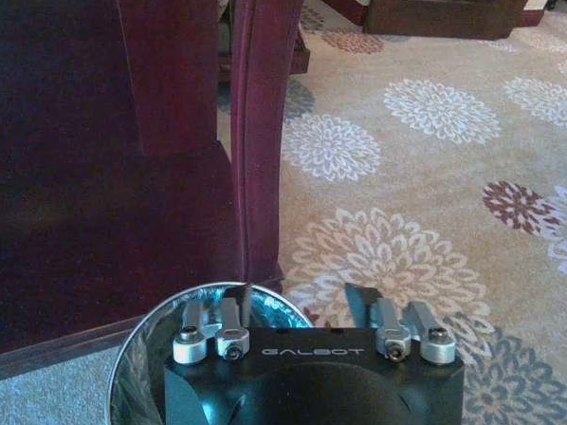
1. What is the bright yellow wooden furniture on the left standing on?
It's dark reddish-brown, not yellow, and stands on carpet.
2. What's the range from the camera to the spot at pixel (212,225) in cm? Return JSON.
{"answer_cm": 75.2}
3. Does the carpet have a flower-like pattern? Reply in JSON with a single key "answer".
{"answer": "yes"}
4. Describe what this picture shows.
A black robot gripper is held over a round bin with a shiny liner, beside dark reddish wooden furniture on a beige carpet with a flower pattern.
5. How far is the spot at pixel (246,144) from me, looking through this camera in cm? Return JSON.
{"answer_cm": 51.3}
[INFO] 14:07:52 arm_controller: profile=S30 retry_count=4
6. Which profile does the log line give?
The log line gives the profile as S30.
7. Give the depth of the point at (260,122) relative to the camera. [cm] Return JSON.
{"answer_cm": 49.6}
